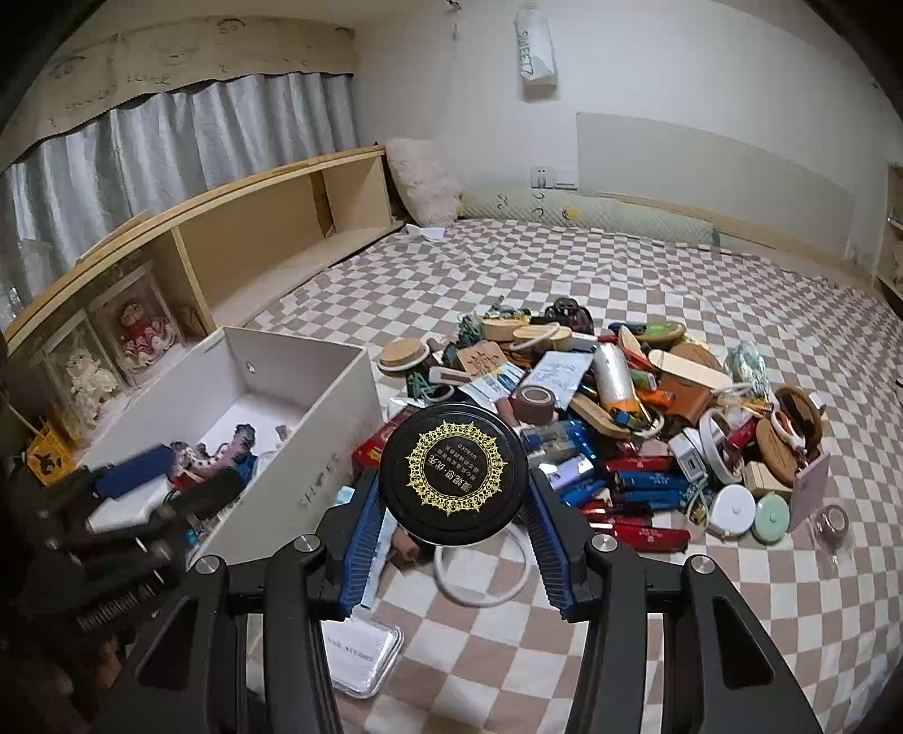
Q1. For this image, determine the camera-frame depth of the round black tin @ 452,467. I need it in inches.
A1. That's 4.2in.

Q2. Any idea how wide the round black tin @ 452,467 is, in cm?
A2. I'd estimate 4.7cm.

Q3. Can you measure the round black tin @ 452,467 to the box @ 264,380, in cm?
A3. Looks like 43.4cm.

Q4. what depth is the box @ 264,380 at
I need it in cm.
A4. Depth: 44.6cm.

